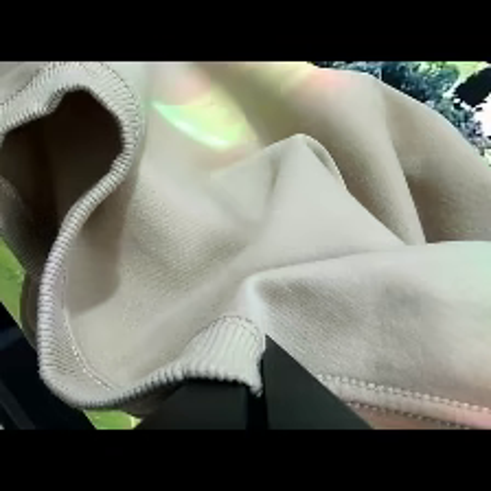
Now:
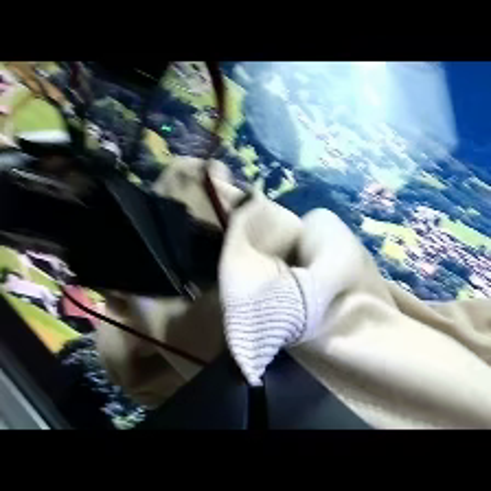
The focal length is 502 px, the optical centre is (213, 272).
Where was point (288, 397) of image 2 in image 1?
on the gripper
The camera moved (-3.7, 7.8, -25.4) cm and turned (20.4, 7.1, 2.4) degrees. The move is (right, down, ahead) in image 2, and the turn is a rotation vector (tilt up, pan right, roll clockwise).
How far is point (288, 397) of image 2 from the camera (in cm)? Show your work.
In image 1: it moves with the camera, so can't triangulate
Depth by eye ~ 11.7 cm
